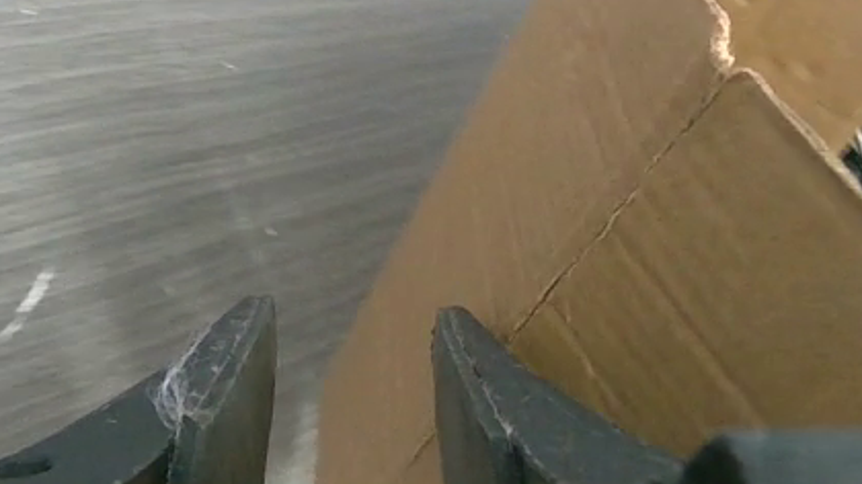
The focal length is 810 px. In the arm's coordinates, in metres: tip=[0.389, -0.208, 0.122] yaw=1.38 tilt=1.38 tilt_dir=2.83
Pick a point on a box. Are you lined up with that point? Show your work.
Box: pixel (641, 206)
Spot straight below the gripper: (145, 415)
Error right in the picture ≈ 0.017 m
Error up in the picture ≈ 0.002 m
Picture right, in the arm's axes = (cos(yaw), sin(yaw)) = (cos(1.38), sin(1.38)) = (0.190, 0.982)
Picture up, in the arm's axes = (-sin(yaw), cos(yaw)) = (-0.982, 0.190)
Move = error right × picture right + error up × picture up = 0.017 × (0.190, 0.982) + 0.002 × (-0.982, 0.190) = (0.001, 0.017) m
Goal = tip + move = (0.389, -0.208) + (0.001, 0.017) = (0.390, -0.191) m
Length of the move = √(0.001² + 0.017²) = 0.017 m
Lined up (within 0.02 m)? 0.017 < 0.02, so yes
